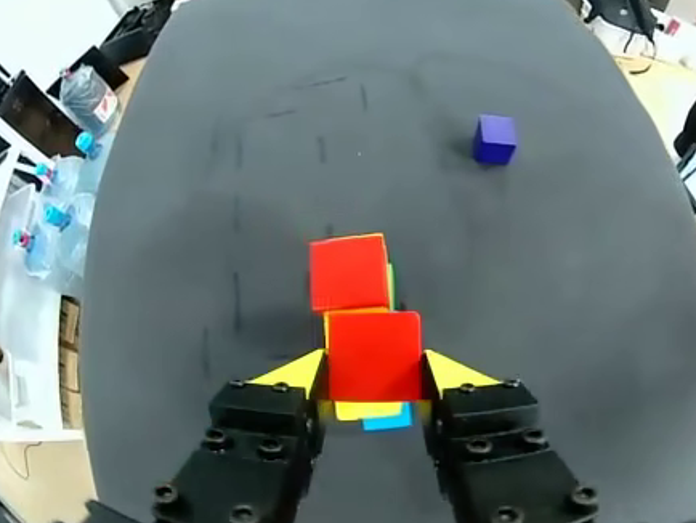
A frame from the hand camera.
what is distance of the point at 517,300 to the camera Around 23.5cm.
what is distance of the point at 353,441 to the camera Around 22.6cm.
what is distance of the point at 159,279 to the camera Around 28.9cm.
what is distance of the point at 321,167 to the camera Around 29.3cm.
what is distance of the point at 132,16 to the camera Around 161.8cm.
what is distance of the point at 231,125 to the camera Around 32.8cm.
